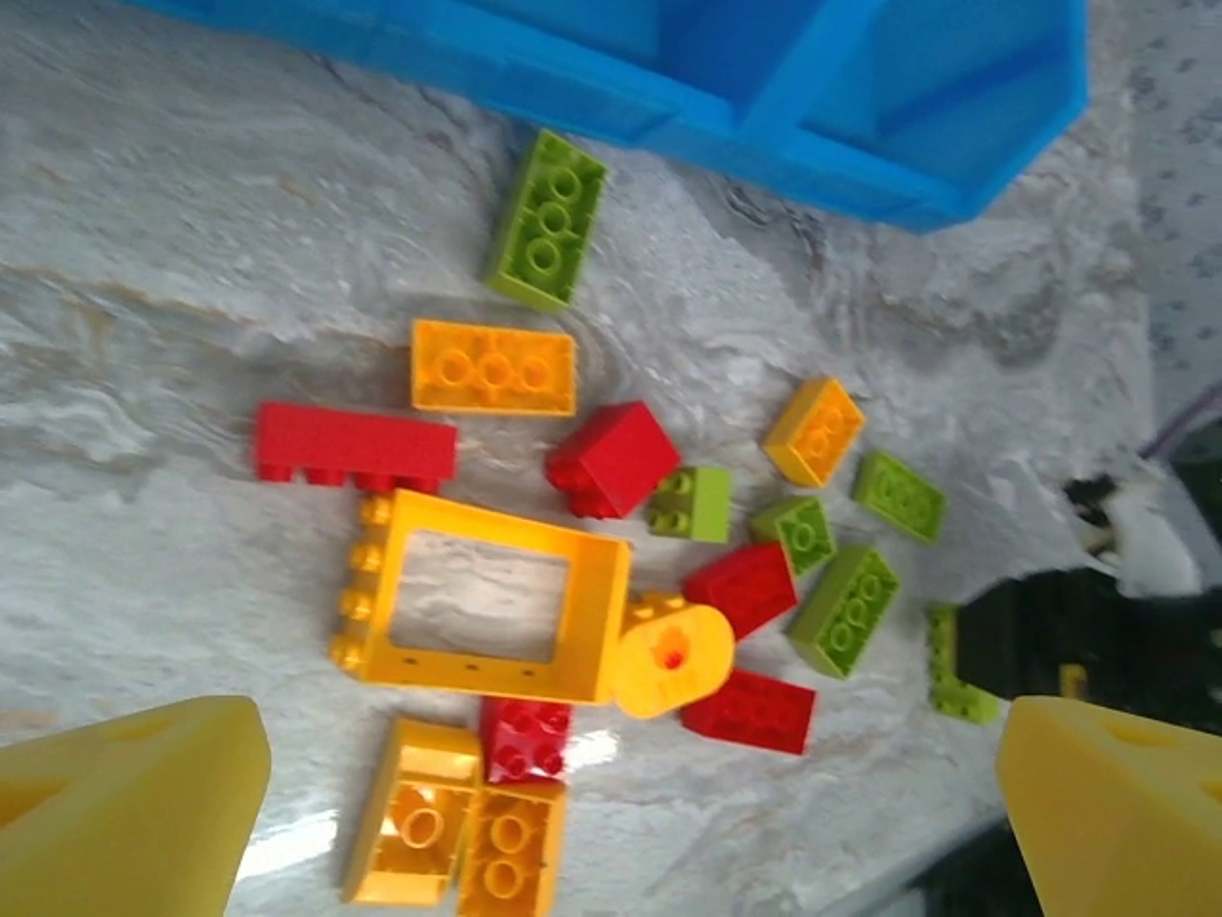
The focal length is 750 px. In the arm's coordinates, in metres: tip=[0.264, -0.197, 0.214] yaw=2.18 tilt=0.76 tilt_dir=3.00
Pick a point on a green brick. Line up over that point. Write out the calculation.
Green brick: at (545, 230)
Where the gripper would land: (316, 599)
Error right in the image ≈ 0.076 m
Error up in the image ≈ 0.140 m
Image right, in the arm's axes = (cos(yaw), sin(yaw)) = (cos(2.18), sin(2.18)) = (-0.572, 0.820)
Image up, in the arm's axes = (-sin(yaw), cos(yaw)) = (-0.820, -0.572)
Move = error right · image right + error up · image up = 0.076 · (-0.572, 0.820) + 0.140 · (-0.820, -0.572) = (-0.158, -0.018) m
New position = tip + move = (0.264, -0.197) + (-0.158, -0.018) = (0.106, -0.215) m
Length of the move = √((-0.158)² + (-0.018)²) = 0.159 m
Lined up already (within 0.02 m)? 0.159 ≥ 0.02, so no
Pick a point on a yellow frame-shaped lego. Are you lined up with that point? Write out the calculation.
Yellow frame-shaped lego: at (579, 677)
Where the gripper would land: (316, 599)
Error right in the image ≈ 0.095 m
Error up in the image ≈ -0.033 m
Image right, in the arm's axes = (cos(yaw), sin(yaw)) = (cos(2.18), sin(2.18)) = (-0.572, 0.820)
Image up, in the arm's axes = (-sin(yaw), cos(yaw)) = (-0.820, -0.572)
Move = error right · image right + error up · image up = 0.095 · (-0.572, 0.820) + (-0.033) · (-0.820, -0.572) = (-0.027, 0.097) m
New position = tip + move = (0.264, -0.197) + (-0.027, 0.097) = (0.237, -0.100) m
Length of the move = √((-0.027)² + 0.097²) = 0.101 m
Lined up (within 0.02 m)? 0.101 ≥ 0.02, so no
